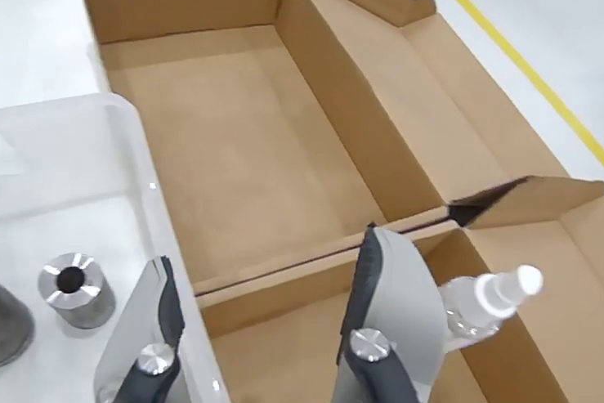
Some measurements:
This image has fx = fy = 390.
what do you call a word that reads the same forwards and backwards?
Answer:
it's called a palindrome, like 'level'.
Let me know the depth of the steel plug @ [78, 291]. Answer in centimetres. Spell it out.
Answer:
Twenty-five centimetres
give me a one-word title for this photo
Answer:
packing
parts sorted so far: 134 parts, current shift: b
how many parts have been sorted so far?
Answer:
134 parts
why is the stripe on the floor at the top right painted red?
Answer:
it isn't red, that stripe is yellow.
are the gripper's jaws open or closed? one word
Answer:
open
